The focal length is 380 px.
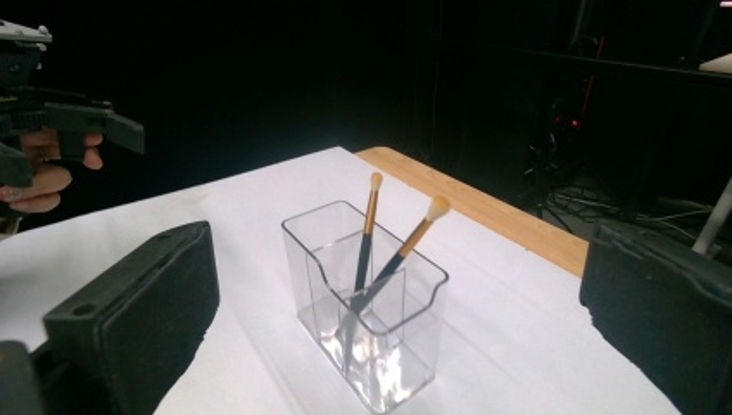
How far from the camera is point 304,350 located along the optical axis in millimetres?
316

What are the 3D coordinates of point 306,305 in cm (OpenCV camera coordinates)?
(-4.9, 8.1, 31.0)

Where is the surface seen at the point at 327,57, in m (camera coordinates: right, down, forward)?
(-0.113, -0.442, 1.109)

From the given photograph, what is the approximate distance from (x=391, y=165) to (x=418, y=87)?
838 mm

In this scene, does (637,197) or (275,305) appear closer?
(275,305)

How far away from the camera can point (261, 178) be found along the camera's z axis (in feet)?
1.95

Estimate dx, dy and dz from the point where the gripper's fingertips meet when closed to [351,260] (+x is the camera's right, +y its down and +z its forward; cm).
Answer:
(-2.0, 3.6, 18.8)

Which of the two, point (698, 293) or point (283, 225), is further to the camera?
point (283, 225)

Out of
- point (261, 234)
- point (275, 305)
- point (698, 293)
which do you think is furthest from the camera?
point (261, 234)

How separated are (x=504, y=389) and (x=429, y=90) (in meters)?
1.37

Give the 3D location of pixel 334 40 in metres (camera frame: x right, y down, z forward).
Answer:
(-0.092, -0.492, 1.107)

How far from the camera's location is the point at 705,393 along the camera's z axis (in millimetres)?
63

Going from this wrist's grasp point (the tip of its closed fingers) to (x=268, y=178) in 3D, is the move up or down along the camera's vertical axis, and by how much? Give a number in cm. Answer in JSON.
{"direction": "up", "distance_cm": 5.1}

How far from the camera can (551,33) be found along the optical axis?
1.43 meters

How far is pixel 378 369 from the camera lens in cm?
24.0

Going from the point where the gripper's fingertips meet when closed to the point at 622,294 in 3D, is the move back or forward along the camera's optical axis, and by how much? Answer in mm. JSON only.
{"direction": "back", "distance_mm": 35}

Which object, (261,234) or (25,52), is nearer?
(25,52)

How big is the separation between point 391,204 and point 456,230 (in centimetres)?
10.2

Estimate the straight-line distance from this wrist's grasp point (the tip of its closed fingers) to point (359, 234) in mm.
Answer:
184

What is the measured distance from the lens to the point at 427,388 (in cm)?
28.4

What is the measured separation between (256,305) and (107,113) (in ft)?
0.72

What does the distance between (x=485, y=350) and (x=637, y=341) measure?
260mm

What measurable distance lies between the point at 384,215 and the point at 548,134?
1570mm

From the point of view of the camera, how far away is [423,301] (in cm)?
25.4

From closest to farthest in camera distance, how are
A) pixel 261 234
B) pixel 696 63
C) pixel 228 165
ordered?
pixel 261 234 → pixel 228 165 → pixel 696 63

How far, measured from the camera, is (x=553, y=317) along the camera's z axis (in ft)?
1.12

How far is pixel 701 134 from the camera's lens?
4.676 feet
